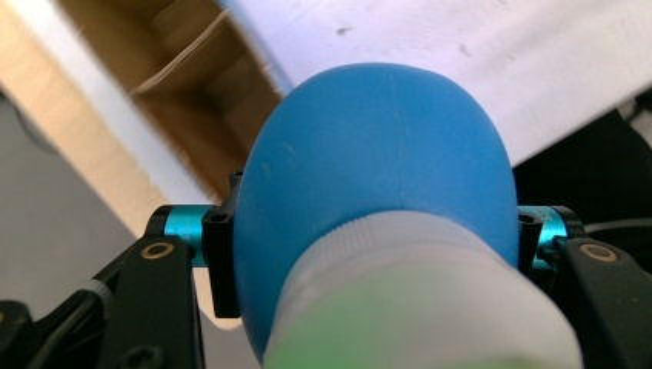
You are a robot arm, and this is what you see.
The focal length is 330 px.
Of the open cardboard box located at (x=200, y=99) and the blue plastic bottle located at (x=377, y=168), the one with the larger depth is the open cardboard box.
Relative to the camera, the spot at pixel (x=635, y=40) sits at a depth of 38.8 centimeters.
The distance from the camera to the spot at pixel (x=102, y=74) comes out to 39.7 centimeters.
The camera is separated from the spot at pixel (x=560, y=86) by 40.2 centimeters.
